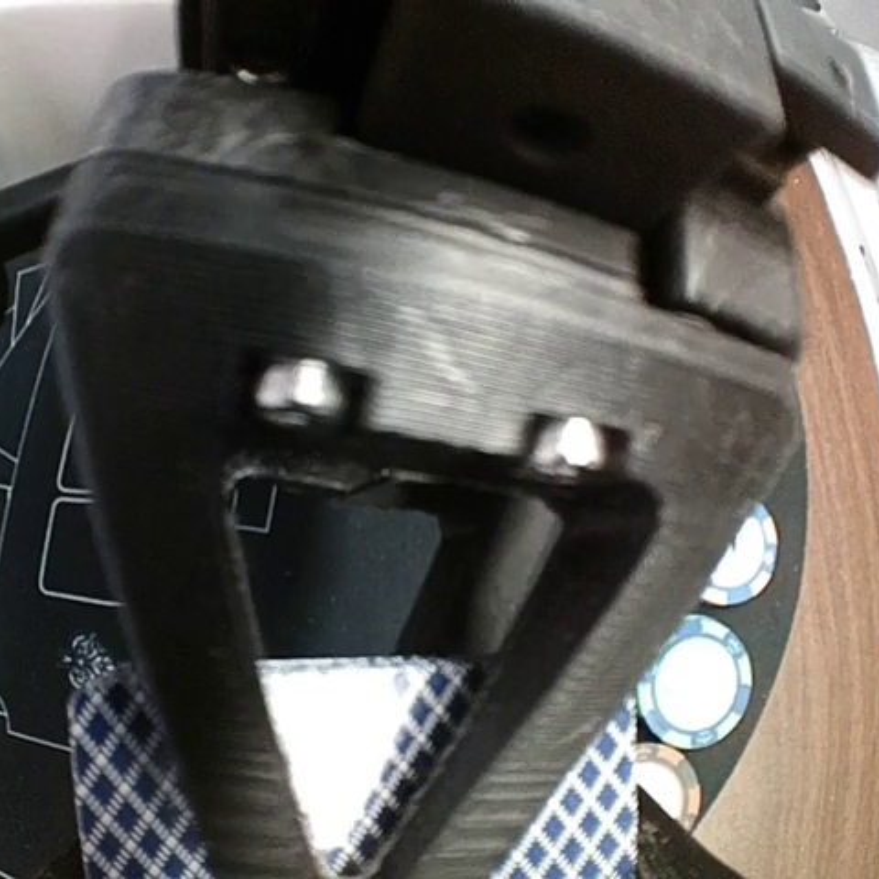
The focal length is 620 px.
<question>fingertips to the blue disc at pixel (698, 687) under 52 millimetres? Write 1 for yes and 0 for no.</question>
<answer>0</answer>
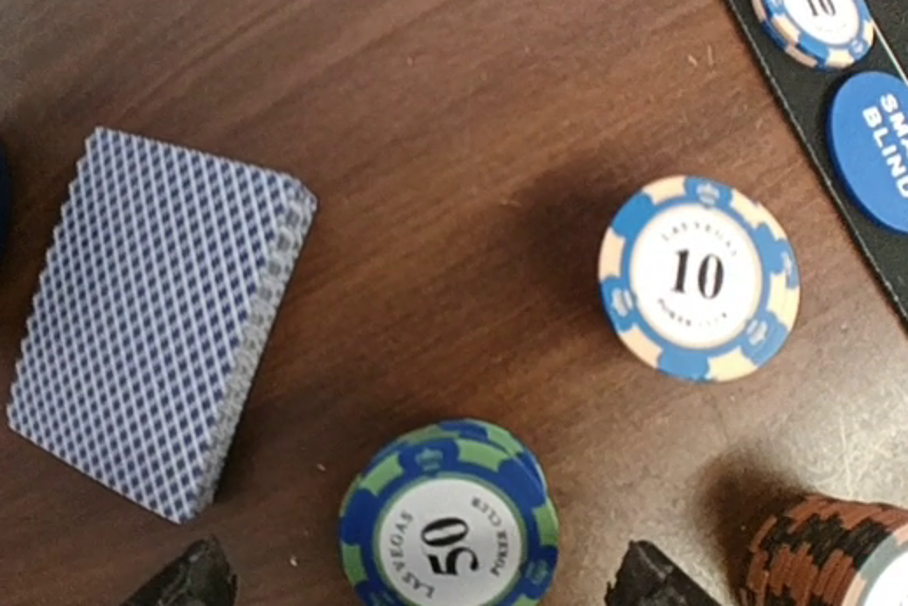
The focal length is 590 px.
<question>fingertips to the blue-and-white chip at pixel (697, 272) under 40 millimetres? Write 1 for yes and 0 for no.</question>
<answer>0</answer>
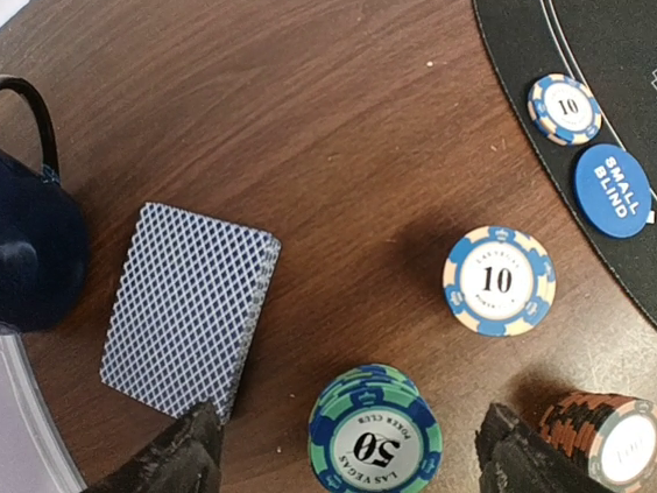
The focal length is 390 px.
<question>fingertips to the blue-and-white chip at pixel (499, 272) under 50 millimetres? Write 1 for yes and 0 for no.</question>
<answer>0</answer>
